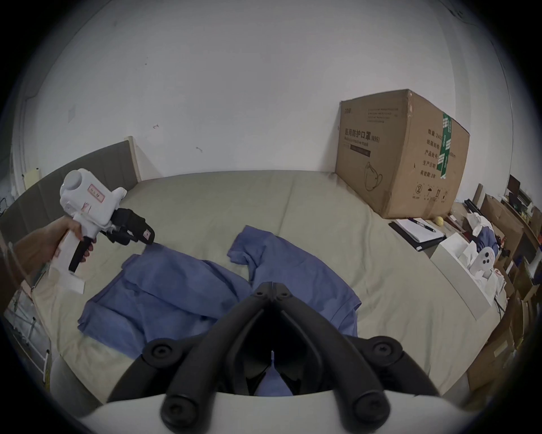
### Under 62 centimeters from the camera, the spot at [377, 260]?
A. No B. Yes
B

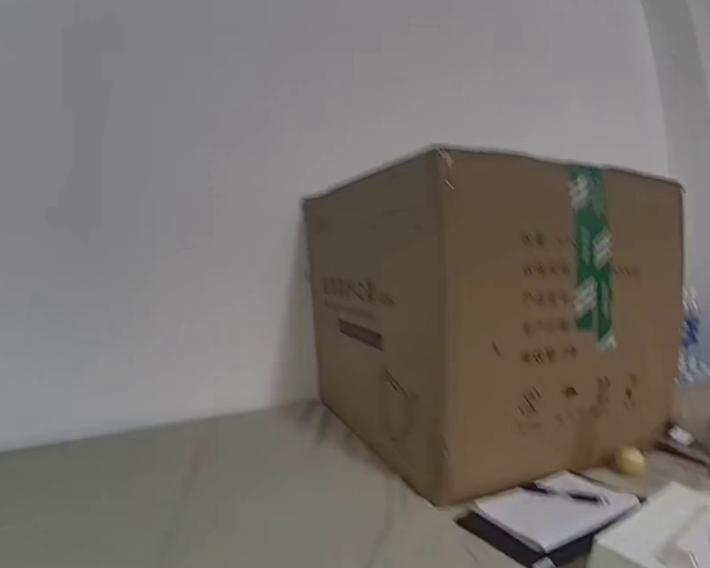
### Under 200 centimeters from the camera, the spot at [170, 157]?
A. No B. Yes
B

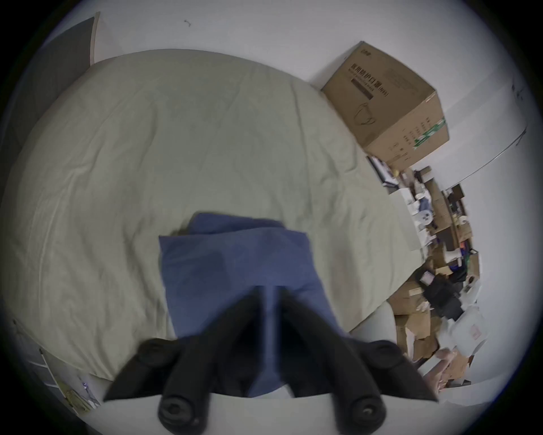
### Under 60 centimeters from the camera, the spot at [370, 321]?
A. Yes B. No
A

